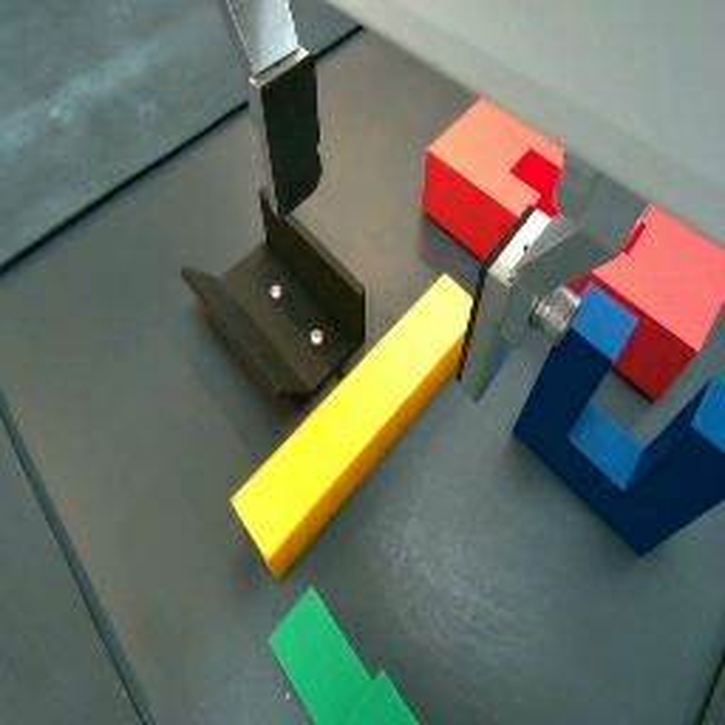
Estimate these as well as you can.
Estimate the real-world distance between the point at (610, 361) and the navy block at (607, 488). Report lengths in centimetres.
The straight-line distance between the point at (610, 361) and the navy block at (607, 488) is 8cm.
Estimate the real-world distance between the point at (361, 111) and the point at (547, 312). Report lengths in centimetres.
The straight-line distance between the point at (361, 111) and the point at (547, 312) is 43cm.
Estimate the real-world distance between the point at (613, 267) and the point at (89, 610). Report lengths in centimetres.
The straight-line distance between the point at (613, 267) and the point at (89, 610) is 39cm.
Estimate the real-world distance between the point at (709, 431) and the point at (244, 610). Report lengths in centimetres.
The straight-line distance between the point at (709, 431) and the point at (244, 610) is 26cm.
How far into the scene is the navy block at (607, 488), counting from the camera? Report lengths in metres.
From the viewpoint of this photo, the navy block at (607, 488) is 0.28m away.
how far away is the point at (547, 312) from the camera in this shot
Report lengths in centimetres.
The depth of the point at (547, 312) is 11cm.
